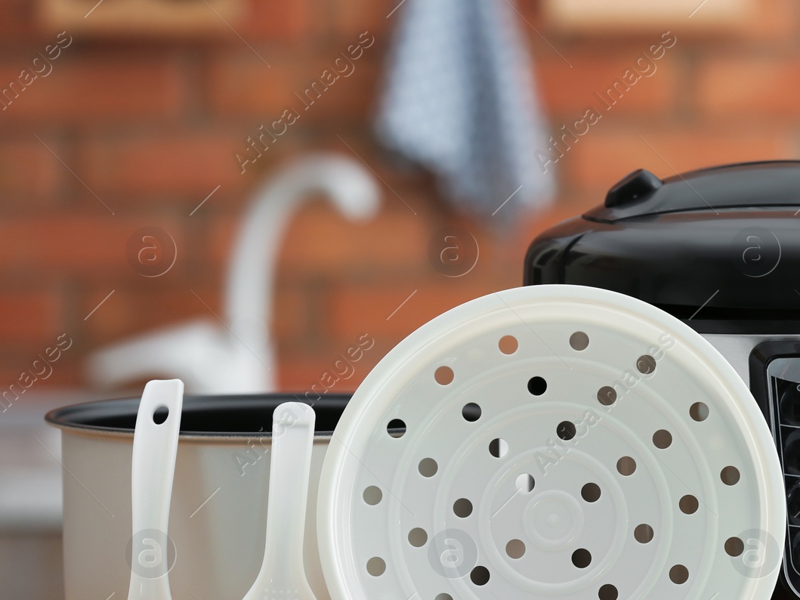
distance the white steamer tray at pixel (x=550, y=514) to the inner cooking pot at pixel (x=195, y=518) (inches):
6.9
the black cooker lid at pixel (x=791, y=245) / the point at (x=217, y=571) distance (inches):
12.9
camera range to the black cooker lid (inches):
35.7
